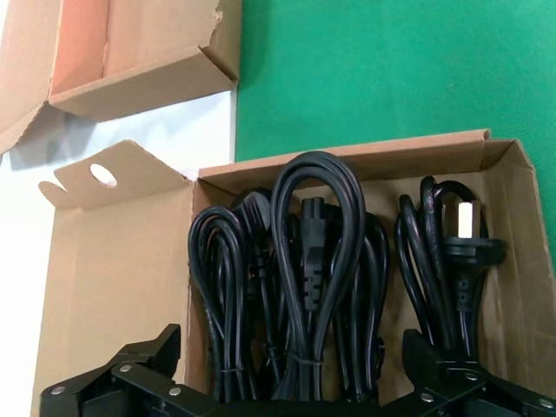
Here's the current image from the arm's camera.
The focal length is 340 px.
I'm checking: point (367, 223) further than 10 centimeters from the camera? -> Yes
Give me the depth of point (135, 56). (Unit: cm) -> 33 centimeters
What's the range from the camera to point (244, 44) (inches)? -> 11 inches
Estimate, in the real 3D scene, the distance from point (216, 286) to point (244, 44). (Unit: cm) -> 20 centimeters
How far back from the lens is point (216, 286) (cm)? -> 22 centimeters
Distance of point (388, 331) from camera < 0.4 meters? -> Yes
